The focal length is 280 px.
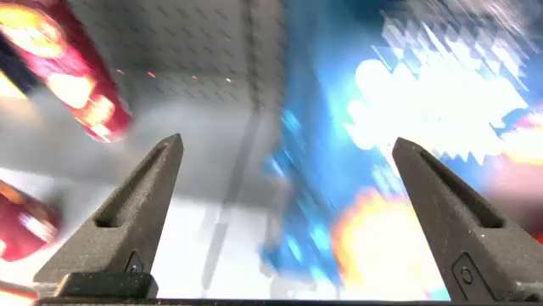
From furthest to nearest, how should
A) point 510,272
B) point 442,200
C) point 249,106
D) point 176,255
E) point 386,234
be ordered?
point 249,106, point 176,255, point 386,234, point 442,200, point 510,272

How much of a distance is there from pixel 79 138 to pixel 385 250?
0.448 meters

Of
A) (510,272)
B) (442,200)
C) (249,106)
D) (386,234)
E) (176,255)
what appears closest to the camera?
(510,272)

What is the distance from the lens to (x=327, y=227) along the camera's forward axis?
8.63 inches

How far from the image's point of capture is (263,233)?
0.315m

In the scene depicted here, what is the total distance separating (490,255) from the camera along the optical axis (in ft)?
0.221

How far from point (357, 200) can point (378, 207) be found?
0.64 inches

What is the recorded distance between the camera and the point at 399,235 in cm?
20.7

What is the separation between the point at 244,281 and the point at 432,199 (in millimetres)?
236

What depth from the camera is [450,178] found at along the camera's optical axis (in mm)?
90

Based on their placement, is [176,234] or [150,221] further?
[176,234]

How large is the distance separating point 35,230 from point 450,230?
1.250ft

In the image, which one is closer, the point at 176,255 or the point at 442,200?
the point at 442,200

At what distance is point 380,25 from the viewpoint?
0.176 meters

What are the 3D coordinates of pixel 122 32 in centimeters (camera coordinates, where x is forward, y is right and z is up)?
(38.4, -20.5, 16.6)

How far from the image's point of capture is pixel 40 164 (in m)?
0.396

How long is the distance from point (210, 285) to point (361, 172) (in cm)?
19.1

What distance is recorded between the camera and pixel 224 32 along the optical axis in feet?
1.173

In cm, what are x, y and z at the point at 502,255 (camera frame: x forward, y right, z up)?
(6.7, 5.6, -2.5)

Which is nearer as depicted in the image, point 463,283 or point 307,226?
point 463,283

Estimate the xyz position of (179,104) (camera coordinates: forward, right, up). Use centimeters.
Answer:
(46.5, -15.2, 8.1)

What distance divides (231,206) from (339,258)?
0.156 metres

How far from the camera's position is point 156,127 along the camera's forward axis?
43.1 cm
